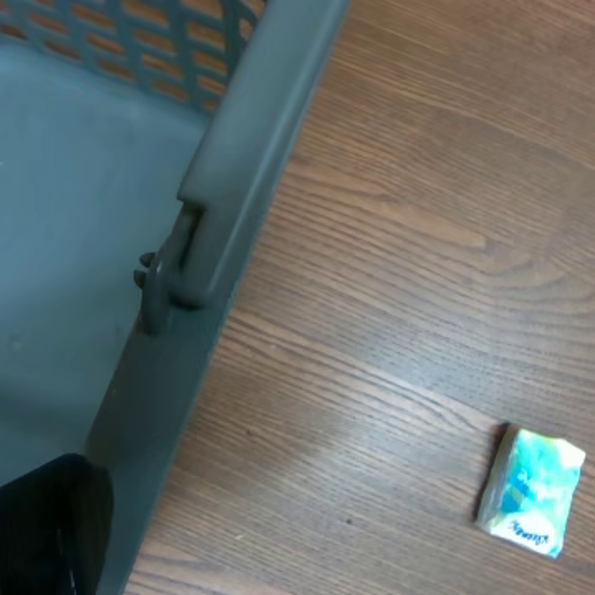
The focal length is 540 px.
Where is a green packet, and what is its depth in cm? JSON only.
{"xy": [526, 501], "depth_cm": 34.9}
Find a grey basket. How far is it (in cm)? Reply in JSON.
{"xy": [30, 114], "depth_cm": 37.8}
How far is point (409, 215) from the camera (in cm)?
40.1
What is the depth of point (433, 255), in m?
0.40
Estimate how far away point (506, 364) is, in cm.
39.4
